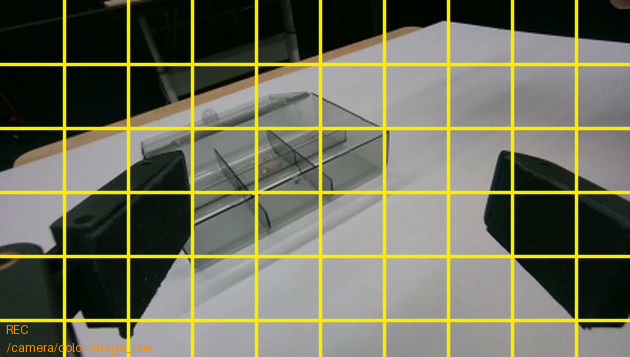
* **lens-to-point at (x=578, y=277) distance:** 6.7 centimetres
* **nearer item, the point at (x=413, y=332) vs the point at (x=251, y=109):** the point at (x=413, y=332)
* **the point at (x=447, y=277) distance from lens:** 20.9 centimetres
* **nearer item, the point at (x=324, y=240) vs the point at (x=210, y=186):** the point at (x=324, y=240)
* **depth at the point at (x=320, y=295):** 21.1 centimetres
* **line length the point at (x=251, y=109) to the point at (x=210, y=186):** 16.7 centimetres
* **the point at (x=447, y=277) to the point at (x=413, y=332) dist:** 4.6 centimetres
